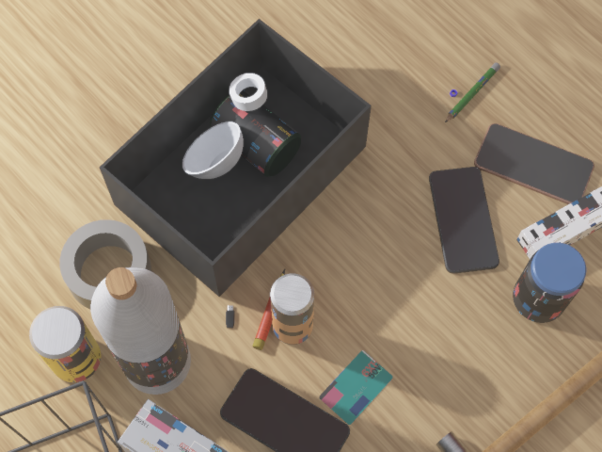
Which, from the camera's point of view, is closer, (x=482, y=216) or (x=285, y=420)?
(x=285, y=420)

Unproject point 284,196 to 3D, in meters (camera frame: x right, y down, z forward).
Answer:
(-0.021, -0.038, 1.339)

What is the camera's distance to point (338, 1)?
158.3cm

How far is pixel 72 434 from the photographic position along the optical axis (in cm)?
133.4

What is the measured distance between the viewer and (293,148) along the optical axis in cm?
144.1

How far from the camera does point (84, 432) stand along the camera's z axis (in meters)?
1.335

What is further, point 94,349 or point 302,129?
point 302,129

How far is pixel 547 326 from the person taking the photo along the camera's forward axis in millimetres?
1390

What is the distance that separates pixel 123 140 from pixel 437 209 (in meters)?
0.451

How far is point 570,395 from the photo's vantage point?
1.330 meters

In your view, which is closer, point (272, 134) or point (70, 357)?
point (70, 357)

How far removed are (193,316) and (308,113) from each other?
33.8 centimetres

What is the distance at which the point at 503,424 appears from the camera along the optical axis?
4.399 feet

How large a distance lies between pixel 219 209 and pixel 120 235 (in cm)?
14.5

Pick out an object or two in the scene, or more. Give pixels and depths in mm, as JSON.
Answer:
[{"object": "phone", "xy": [463, 220], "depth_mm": 1438}]

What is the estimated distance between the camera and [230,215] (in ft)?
4.744

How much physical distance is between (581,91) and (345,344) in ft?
1.682

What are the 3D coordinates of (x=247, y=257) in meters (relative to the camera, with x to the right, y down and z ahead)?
(-0.070, 0.041, 1.388)
